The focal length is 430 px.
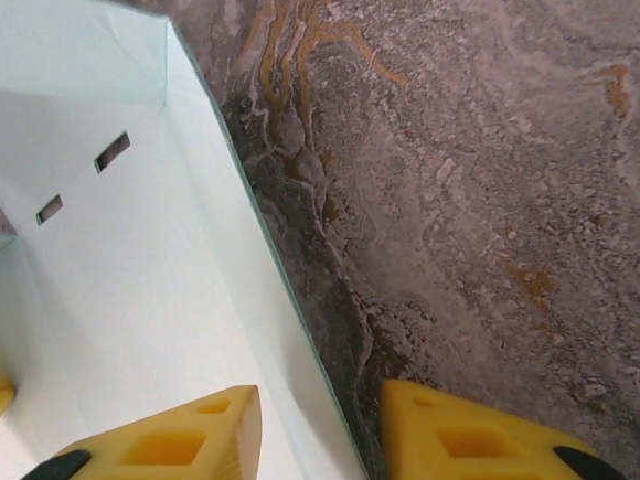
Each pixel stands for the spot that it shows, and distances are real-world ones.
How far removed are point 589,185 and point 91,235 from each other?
0.478ft

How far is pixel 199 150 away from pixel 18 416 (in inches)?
6.44

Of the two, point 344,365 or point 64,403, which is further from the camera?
point 64,403

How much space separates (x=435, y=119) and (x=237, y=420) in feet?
0.24

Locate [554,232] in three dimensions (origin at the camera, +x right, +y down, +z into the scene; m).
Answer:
(0.047, -0.002, 0.086)

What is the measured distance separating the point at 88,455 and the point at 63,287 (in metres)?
0.12

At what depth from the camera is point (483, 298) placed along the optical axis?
0.308 ft

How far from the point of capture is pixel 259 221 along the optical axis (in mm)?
114

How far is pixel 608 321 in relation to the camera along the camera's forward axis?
0.274ft

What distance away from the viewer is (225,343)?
12.4cm

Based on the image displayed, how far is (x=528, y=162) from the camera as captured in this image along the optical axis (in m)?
0.09

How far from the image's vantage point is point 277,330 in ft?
0.37

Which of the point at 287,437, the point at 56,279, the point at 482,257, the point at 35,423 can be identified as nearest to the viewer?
the point at 482,257

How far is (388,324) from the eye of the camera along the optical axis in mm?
105

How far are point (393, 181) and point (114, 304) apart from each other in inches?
4.12

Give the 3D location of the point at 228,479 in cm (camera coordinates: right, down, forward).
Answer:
(-1.4, 3.6, 6.4)

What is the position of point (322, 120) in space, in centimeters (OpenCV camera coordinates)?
(0.1, -2.9, 10.6)

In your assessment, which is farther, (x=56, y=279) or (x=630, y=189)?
(x=56, y=279)

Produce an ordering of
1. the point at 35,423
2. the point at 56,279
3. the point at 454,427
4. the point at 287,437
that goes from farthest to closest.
the point at 35,423, the point at 56,279, the point at 287,437, the point at 454,427

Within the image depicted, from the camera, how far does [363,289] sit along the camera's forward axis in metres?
0.11

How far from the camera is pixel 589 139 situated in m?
0.08

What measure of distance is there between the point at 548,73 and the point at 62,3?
0.328ft
